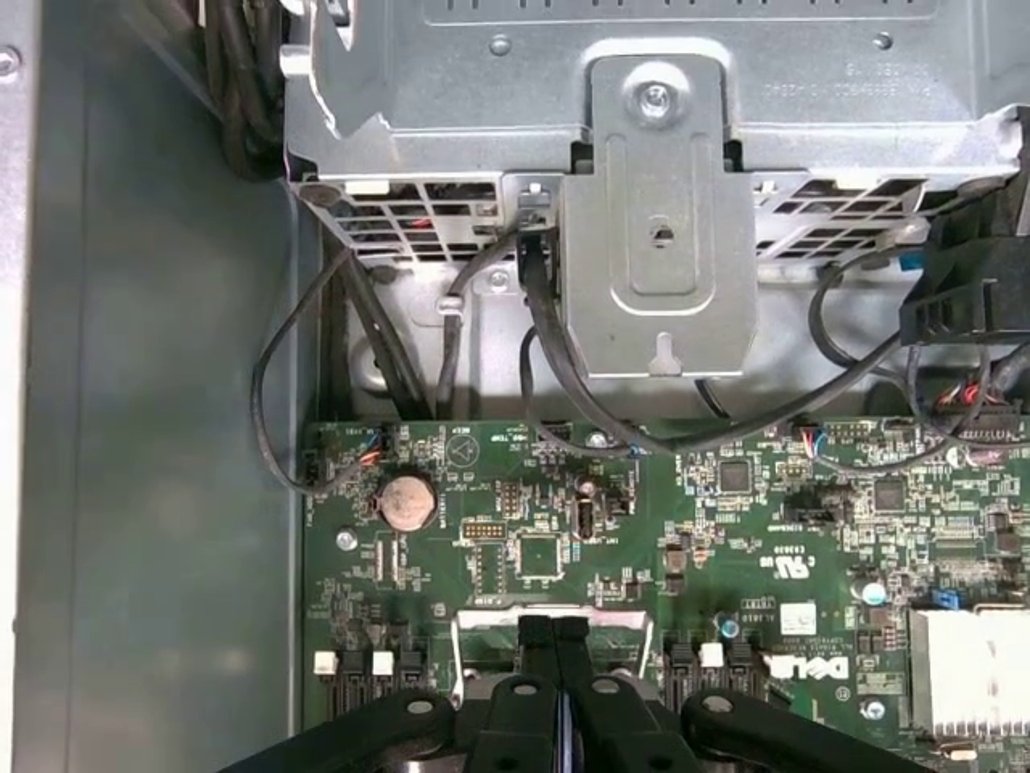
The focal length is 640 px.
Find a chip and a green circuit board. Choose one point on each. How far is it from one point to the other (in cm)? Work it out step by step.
Chip: at (734, 474), depth ≈ 23.9 cm
Green circuit board: at (816, 562), depth ≈ 23.7 cm
Gap across the image ≈ 4.5 cm
Depth gap = 23.9 - 23.7 = 0.2 cm
Total distance = √(gap across the image² + depth gap²) = √(4.5² + 0.2²) = 4.5 cm
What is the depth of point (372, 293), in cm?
25.0
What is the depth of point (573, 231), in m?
0.163
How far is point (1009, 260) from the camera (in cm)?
16.7
